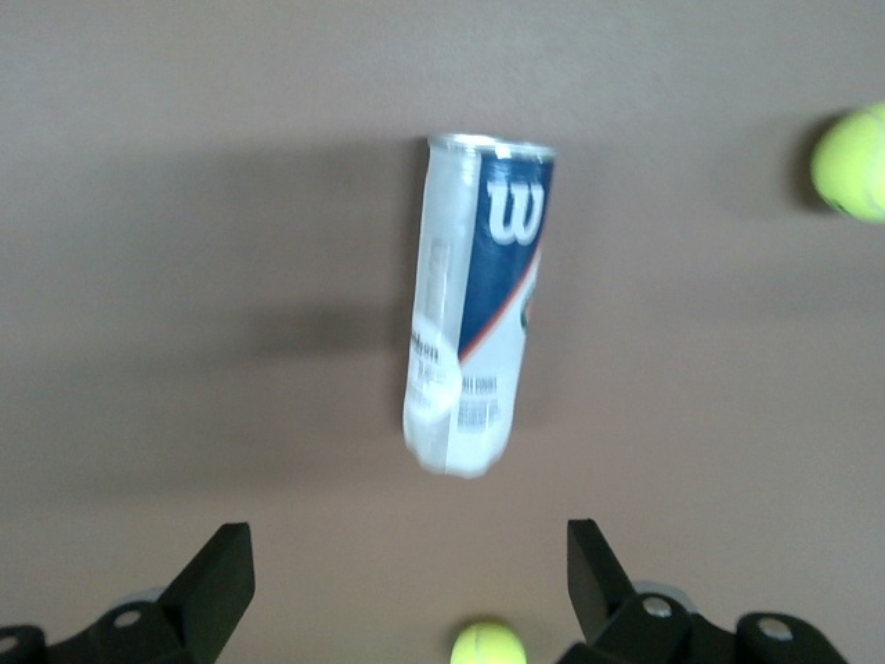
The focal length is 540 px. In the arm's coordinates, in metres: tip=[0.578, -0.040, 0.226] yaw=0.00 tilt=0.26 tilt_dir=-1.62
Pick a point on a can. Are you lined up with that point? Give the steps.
Can: pixel (487, 186)
Where the gripper would land: (427, 333)
Error right in the image ≈ 0.034 m
Error up in the image ≈ 0.085 m
Image right, in the arm's axes = (cos(yaw), sin(yaw)) = (cos(0.00), sin(0.00)) = (1.000, 0.000)
Image up, in the arm's axes = (-sin(yaw), cos(yaw)) = (0.000, 1.000)
Move = error right · image right + error up · image up = 0.034 · (1.000, 0.000) + 0.085 · (0.000, 1.000) = (0.034, 0.085) m
Target = tip + move = (0.578, -0.040) + (0.034, 0.085) = (0.612, 0.045) m
Distance to move = √(0.034² + 0.085²) = 0.092 m
Lined up (within 0.02 m)? 0.092 ≥ 0.02, so no
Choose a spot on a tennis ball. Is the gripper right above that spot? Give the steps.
Tennis ball: pixel (849, 152)
Where the gripper would land: (427, 333)
Error right in the image ≈ 0.246 m
Error up in the image ≈ 0.098 m
Image right, in the arm's axes = (cos(yaw), sin(yaw)) = (cos(0.00), sin(0.00)) = (1.000, 0.000)
Image up, in the arm's axes = (-sin(yaw), cos(yaw)) = (0.000, 1.000)
Move = error right · image right + error up · image up = 0.246 · (1.000, 0.000) + 0.098 · (0.000, 1.000) = (0.246, 0.098) m
Target = tip + move = (0.578, -0.040) + (0.246, 0.098) = (0.824, 0.058) m
Distance to move = √(0.246² + 0.098²) = 0.265 m
Lined up (within 0.02 m)? 0.265 ≥ 0.02, so no
